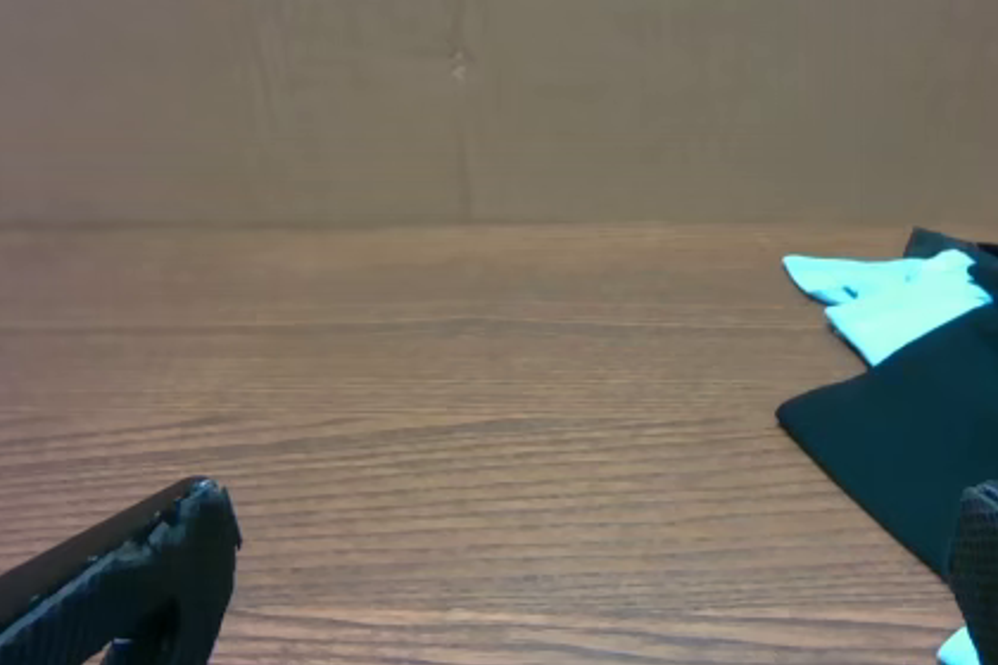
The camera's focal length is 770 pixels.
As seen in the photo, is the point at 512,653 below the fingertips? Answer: yes
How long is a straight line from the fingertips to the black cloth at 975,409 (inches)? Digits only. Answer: 13.6
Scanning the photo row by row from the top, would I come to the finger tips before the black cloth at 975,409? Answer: no
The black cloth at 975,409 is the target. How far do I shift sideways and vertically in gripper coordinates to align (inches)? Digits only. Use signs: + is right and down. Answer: 7.4, 6.4
